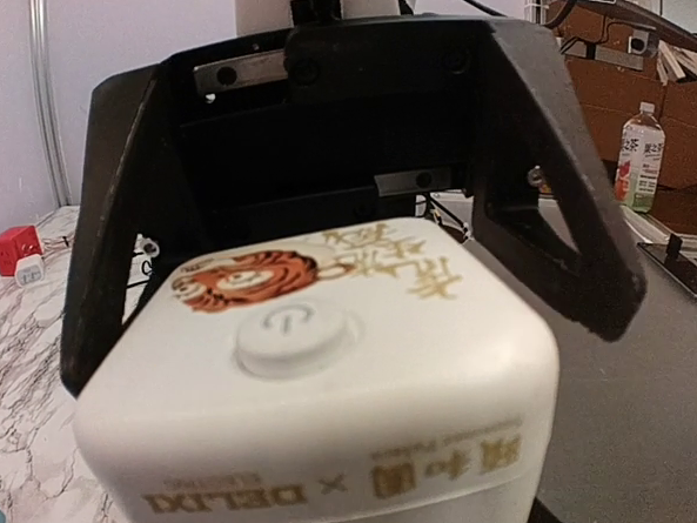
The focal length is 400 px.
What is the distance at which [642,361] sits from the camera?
0.282 m

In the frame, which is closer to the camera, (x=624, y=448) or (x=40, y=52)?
(x=624, y=448)

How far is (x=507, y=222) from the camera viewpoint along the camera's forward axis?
10.3 cm

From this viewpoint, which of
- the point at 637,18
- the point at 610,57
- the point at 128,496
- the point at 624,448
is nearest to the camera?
the point at 128,496

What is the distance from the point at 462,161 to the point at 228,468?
0.115m

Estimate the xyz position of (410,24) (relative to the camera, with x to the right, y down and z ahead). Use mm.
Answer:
(16, -62, 91)

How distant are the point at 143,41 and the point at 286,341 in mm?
849

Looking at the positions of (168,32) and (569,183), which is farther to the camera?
(168,32)

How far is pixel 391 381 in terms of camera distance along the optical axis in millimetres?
33

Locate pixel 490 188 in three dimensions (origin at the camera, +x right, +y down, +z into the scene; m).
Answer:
(0.040, -0.020, 0.105)

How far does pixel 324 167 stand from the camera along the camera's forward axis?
11.9 centimetres

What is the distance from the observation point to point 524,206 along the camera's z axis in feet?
0.356

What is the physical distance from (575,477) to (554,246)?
0.203 m

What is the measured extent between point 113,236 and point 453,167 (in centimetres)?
10.1

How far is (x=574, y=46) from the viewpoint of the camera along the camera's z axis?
0.549 m

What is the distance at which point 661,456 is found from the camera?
19.4 cm

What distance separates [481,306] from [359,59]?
0.267 ft

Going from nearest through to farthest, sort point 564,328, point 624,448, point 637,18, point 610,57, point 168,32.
point 624,448 < point 564,328 < point 637,18 < point 610,57 < point 168,32

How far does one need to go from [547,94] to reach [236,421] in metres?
0.084

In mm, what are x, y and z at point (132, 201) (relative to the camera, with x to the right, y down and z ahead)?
(-43, -12, 71)

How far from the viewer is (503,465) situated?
1.37 inches

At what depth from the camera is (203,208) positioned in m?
0.113

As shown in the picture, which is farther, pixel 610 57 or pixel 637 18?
pixel 610 57
